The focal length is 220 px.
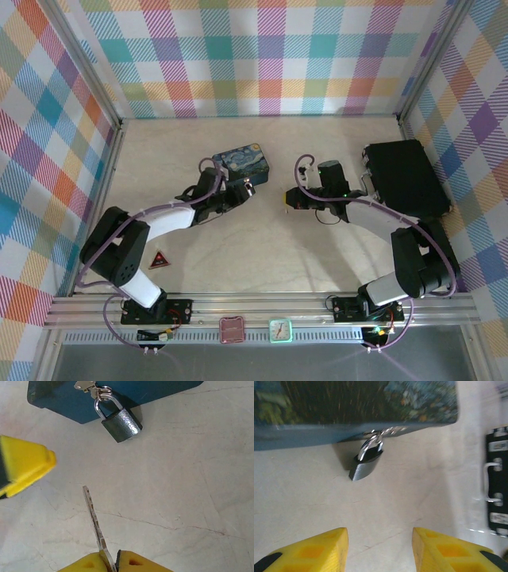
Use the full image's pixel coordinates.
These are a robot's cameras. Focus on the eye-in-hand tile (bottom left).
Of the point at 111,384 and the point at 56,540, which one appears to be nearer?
the point at 111,384

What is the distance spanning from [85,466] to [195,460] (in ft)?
0.446

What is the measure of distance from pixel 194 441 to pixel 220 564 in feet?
0.322

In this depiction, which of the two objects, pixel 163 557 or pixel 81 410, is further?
pixel 81 410

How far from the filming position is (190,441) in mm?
195

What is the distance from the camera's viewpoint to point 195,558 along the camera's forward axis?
0.175 metres

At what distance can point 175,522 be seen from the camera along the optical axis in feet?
0.623

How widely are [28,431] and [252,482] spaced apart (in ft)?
1.159

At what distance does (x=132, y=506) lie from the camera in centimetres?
21.9

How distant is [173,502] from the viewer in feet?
0.637

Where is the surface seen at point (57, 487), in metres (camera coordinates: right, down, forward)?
(-0.097, 0.015, 0.302)

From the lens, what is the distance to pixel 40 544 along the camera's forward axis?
0.991ft

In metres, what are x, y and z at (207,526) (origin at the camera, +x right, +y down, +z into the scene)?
(0.061, 0.038, 0.174)

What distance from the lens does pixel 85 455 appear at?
27.6cm

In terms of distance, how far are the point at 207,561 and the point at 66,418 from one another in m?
0.254

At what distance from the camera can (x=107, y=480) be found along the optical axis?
246 mm

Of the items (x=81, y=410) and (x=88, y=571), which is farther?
(x=81, y=410)
